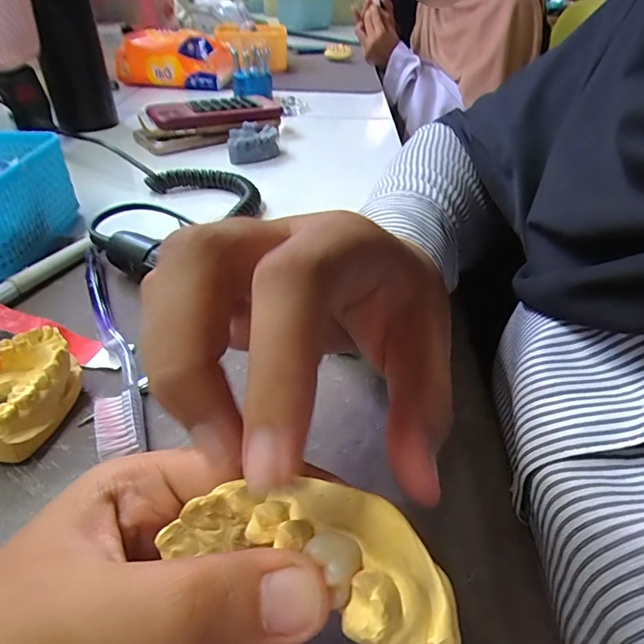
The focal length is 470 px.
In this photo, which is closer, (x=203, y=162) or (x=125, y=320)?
(x=125, y=320)

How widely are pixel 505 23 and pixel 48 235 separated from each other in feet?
2.86

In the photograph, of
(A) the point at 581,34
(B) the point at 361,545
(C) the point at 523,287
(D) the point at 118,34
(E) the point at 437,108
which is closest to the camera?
(B) the point at 361,545

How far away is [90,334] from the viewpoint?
268mm

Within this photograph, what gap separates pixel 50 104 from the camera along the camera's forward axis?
507 millimetres

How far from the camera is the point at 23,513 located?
0.18 metres

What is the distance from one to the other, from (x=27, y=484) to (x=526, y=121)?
1.013 ft

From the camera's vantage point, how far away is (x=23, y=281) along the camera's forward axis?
0.955 feet

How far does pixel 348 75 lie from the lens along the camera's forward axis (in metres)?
0.95

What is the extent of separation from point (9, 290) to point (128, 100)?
501mm

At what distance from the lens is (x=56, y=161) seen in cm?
35.2

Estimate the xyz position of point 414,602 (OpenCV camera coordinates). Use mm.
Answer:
(18, 54, 90)

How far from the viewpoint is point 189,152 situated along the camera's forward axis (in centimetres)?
51.6

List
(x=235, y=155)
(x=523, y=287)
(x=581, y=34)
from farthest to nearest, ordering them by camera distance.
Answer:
1. (x=235, y=155)
2. (x=581, y=34)
3. (x=523, y=287)

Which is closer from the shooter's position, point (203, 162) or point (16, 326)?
point (16, 326)

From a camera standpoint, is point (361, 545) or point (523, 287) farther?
point (523, 287)

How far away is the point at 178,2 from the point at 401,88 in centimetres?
54.8

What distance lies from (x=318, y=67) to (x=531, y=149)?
0.84 metres

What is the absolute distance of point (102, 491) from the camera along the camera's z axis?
0.12m

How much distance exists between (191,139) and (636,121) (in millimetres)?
469

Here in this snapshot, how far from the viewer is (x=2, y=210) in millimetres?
290

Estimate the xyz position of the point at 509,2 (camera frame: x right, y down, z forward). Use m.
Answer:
(0.335, -0.571, 0.834)

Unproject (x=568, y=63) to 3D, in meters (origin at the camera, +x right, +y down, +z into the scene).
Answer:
(0.130, -0.136, 0.245)
